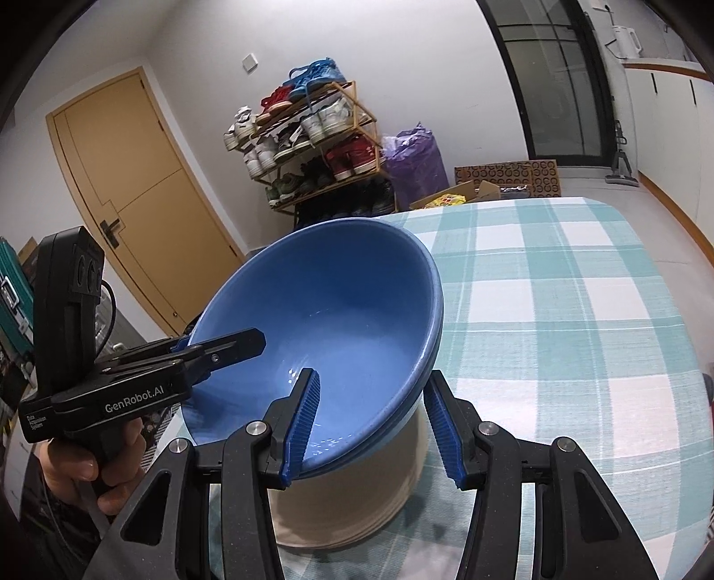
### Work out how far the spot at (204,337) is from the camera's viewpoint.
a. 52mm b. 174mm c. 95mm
b.

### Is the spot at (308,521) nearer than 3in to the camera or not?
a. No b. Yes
a.

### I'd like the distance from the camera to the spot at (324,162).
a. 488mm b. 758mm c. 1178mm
c.

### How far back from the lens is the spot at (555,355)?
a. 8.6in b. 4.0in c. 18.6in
a.

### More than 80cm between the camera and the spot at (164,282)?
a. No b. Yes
b.

